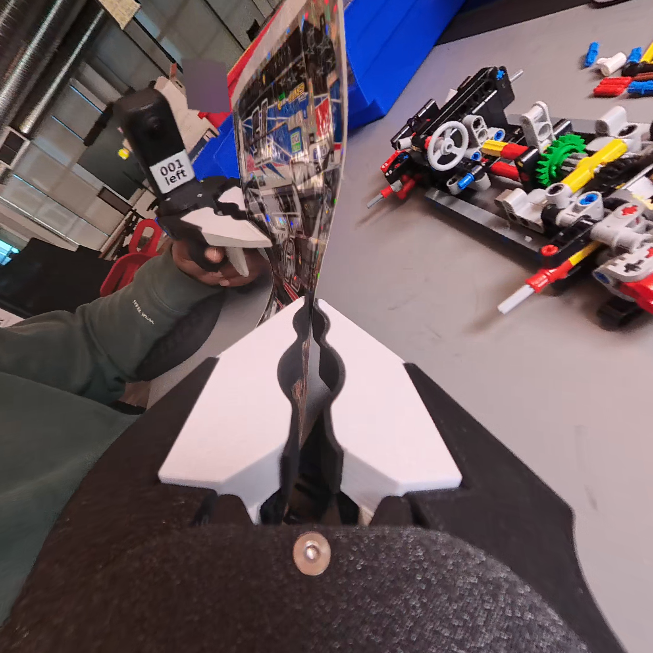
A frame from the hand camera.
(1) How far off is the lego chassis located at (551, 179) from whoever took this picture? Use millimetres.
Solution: About 158 mm from the camera.
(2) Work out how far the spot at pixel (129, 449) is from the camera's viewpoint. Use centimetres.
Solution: It's 6.7 cm away.
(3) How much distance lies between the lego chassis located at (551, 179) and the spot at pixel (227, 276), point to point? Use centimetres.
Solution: Estimated: 28.5 cm.
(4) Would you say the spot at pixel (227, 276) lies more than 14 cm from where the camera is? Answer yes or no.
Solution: yes
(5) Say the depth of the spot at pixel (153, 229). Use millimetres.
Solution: Maybe 1206 mm.
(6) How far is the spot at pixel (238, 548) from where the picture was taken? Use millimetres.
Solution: 49 mm from the camera.
